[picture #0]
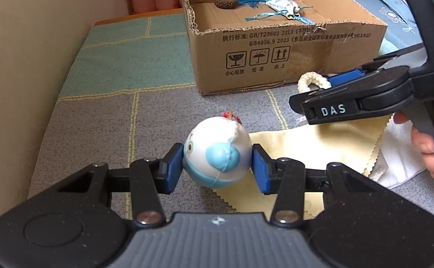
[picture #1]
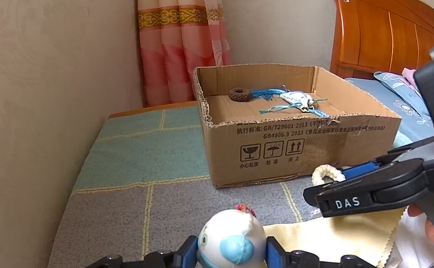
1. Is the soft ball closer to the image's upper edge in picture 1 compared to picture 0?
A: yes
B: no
B
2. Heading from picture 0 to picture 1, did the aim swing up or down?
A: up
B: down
A
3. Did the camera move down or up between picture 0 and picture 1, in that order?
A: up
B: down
A
